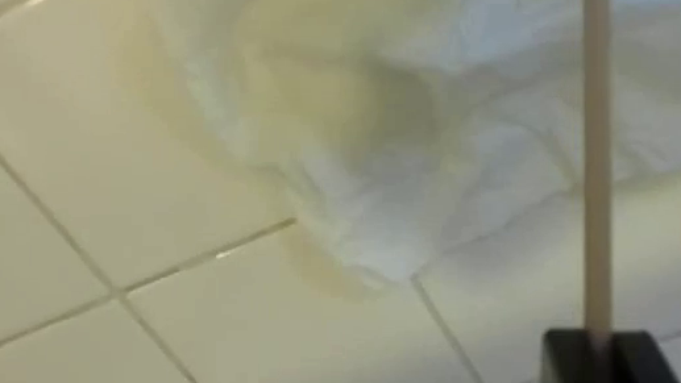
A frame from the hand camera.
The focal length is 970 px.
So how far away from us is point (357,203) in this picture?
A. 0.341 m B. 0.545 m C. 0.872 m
A
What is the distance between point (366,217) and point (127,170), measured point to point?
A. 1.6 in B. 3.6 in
B
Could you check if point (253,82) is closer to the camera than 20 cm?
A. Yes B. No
B
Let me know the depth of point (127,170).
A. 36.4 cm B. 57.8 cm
A
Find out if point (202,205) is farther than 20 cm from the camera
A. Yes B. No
A
